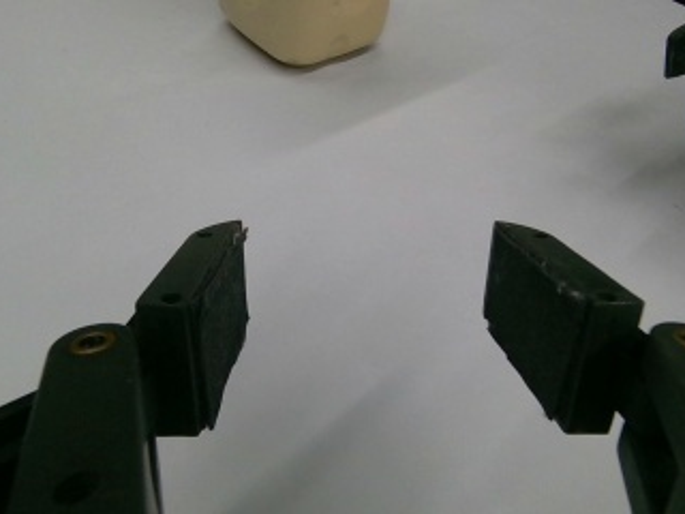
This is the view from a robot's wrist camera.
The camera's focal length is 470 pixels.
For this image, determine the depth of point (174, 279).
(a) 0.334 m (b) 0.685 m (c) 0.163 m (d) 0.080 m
d
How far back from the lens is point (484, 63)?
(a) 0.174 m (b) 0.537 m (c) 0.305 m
c
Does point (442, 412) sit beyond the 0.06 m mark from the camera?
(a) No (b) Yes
b
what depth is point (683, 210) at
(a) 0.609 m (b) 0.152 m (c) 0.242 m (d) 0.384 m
c
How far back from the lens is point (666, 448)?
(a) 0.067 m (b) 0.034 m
a
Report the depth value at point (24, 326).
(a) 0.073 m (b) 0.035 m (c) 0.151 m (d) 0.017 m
c
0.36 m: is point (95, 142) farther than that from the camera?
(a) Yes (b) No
b
